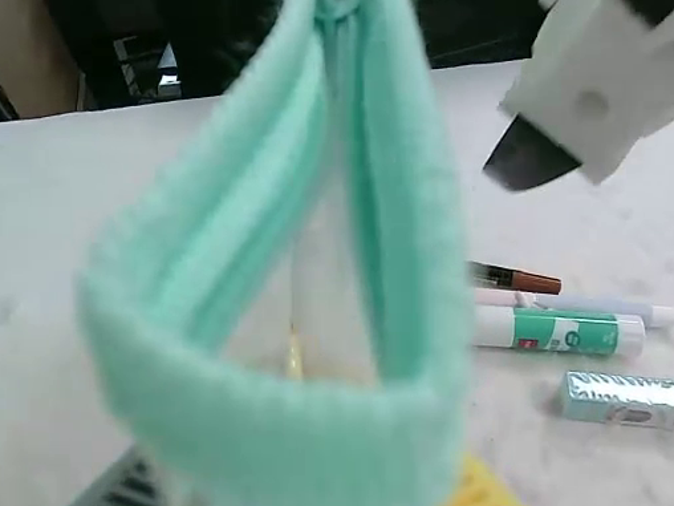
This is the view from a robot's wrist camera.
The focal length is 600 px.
Report the depth value at point (575, 262).
approximately 344 mm
Is it the case that point (480, 307) is closer to the camera than the light blue eraser at pixel (637, 401)? True or false?
false
please estimate depth for point (629, 158)
approximately 410 mm
Nearer to camera: point (595, 422), or point (545, 308)?
point (595, 422)
